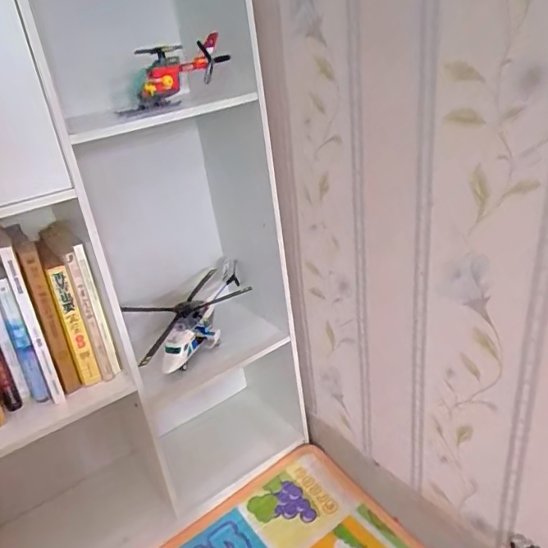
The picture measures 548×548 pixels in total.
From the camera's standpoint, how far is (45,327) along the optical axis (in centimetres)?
74.1

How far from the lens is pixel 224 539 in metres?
0.924

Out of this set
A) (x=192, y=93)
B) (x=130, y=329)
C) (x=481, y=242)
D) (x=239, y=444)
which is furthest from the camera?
(x=239, y=444)

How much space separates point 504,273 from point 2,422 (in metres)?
0.728

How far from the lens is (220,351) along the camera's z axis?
923 mm

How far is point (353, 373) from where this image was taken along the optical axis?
86.8cm

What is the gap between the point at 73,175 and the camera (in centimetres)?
63.1

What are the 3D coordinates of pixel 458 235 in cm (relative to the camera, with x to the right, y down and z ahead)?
(21.5, -4.4, 56.7)

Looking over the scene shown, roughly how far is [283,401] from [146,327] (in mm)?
379

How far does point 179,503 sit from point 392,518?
1.332 feet

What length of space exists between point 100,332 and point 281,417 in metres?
0.491

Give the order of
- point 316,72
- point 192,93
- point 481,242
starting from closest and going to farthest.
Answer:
point 481,242 → point 316,72 → point 192,93

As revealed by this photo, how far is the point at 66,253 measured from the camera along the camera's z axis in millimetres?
695

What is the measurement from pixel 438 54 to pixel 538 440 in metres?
0.464

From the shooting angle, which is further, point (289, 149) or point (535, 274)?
point (289, 149)

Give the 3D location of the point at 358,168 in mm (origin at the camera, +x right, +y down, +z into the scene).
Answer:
(116, -146, 674)

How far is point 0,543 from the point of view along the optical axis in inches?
37.80

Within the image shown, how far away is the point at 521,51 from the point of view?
447 mm

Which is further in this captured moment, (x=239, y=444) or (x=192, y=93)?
(x=239, y=444)

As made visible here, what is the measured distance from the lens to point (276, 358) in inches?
47.43

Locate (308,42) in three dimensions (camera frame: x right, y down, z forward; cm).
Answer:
(4.4, -30.0, 63.1)

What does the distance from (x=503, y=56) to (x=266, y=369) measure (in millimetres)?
895

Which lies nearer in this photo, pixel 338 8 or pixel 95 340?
pixel 338 8
